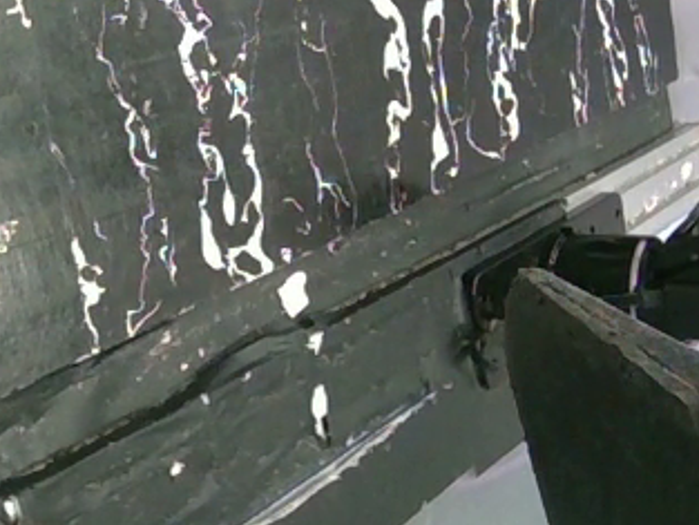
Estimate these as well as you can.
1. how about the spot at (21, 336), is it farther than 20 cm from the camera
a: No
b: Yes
b: Yes
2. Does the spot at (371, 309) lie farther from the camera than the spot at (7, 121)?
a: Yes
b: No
a: Yes
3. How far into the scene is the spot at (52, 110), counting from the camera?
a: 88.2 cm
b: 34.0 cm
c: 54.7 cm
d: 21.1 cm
b: 34.0 cm
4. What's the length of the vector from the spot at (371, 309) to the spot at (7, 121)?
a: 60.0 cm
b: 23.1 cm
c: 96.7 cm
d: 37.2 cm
b: 23.1 cm
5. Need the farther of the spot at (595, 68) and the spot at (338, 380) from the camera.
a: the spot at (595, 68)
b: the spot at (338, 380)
a: the spot at (595, 68)
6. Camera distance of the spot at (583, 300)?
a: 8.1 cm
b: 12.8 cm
b: 12.8 cm
